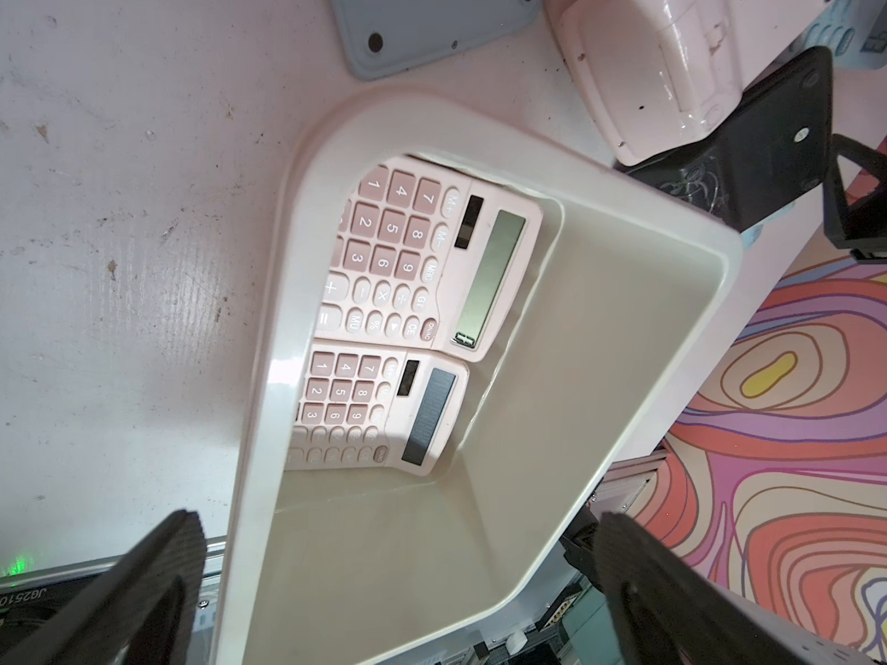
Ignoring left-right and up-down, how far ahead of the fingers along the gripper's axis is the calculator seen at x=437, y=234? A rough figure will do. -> About 0.18 meters, forward only.
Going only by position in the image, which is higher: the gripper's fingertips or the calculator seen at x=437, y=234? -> The calculator seen at x=437, y=234 is higher in the image.
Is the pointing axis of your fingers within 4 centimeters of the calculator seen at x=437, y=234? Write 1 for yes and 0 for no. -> 1
